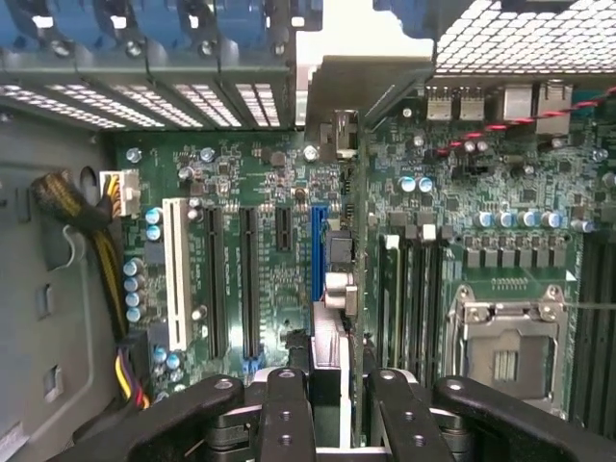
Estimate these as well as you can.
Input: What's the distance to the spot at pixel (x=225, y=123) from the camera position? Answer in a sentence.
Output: The estimated depth of the spot at pixel (x=225, y=123) from the camera is 196 millimeters.
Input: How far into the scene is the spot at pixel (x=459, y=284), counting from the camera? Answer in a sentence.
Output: The depth of the spot at pixel (x=459, y=284) is 228 millimeters.
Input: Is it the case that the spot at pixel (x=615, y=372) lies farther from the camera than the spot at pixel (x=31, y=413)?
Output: Yes.
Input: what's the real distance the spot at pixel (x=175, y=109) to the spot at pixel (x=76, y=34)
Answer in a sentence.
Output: Taking depth into account, the spot at pixel (x=175, y=109) and the spot at pixel (x=76, y=34) are 61 millimeters apart.
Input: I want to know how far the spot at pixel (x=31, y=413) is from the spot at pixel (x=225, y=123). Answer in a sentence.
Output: The spot at pixel (x=31, y=413) and the spot at pixel (x=225, y=123) are 156 millimeters apart.
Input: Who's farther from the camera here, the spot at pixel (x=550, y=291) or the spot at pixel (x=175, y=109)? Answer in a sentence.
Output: Depth comparison of the spot at pixel (x=550, y=291) and the spot at pixel (x=175, y=109): the farther is the spot at pixel (x=550, y=291).
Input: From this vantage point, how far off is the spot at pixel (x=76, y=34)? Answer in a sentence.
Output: The scene depth at the spot at pixel (x=76, y=34) is 97 millimeters.
